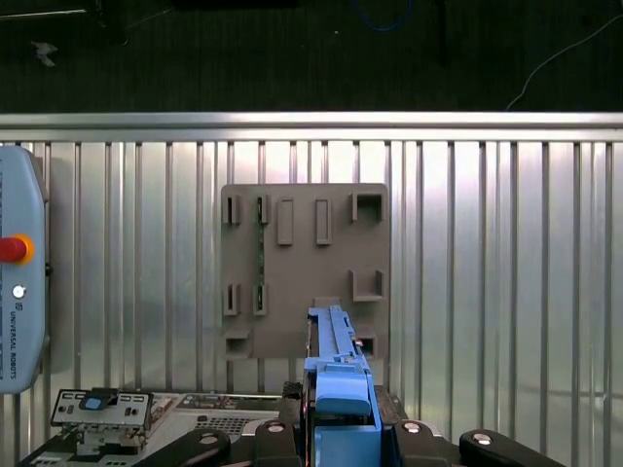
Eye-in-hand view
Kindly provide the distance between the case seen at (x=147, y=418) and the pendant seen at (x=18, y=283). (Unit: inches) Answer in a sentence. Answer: It's about 9.5 inches.
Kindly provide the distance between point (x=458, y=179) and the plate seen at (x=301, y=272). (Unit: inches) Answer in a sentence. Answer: It's about 9.1 inches.
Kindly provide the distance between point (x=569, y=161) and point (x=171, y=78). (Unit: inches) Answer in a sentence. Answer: It's about 49.4 inches.
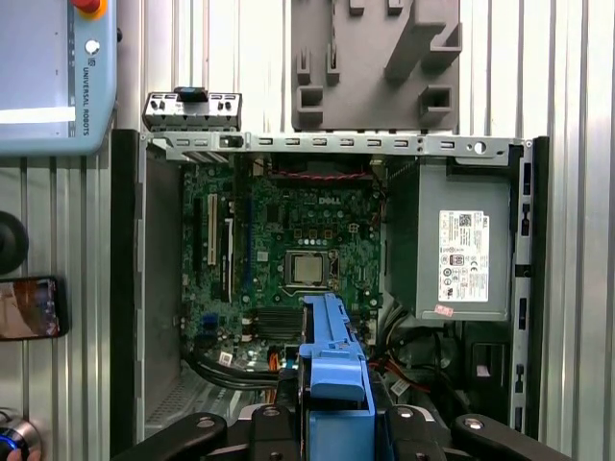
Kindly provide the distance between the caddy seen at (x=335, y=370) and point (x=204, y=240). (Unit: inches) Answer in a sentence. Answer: It's about 14.6 inches.
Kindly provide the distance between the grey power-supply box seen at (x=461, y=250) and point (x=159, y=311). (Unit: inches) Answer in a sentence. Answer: It's about 11.4 inches.
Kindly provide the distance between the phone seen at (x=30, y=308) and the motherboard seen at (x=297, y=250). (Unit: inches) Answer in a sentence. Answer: It's about 13.7 inches.
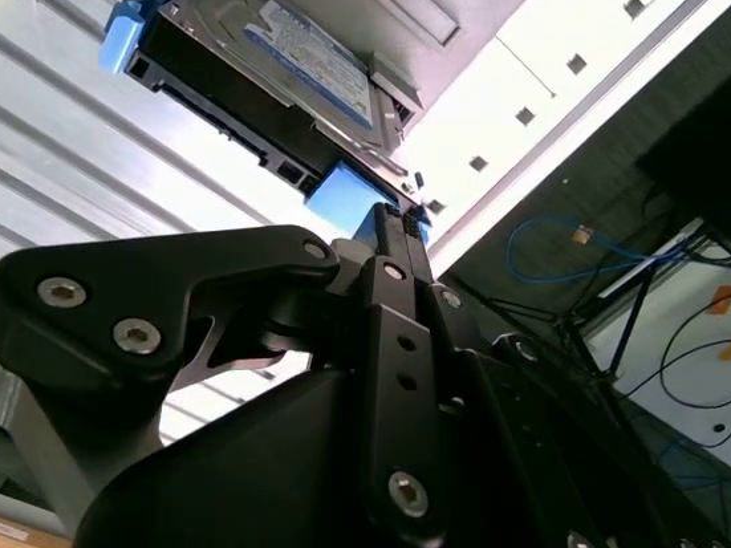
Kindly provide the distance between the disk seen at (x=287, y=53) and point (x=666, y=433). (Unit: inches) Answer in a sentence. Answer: It's about 71.0 inches.
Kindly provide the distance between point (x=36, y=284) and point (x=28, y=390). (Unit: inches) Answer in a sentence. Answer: It's about 0.6 inches.
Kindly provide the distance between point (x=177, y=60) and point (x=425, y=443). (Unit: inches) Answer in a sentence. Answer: It's about 5.2 inches.
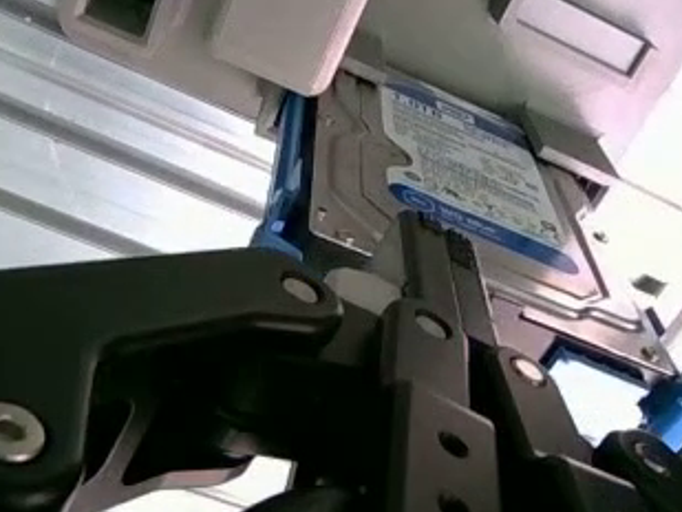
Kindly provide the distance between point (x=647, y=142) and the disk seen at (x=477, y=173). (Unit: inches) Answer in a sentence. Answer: It's about 4.6 inches.
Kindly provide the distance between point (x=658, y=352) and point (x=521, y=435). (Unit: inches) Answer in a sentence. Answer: It's about 5.1 inches.
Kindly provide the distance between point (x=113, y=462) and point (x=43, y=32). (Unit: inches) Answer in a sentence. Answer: It's about 10.7 inches.
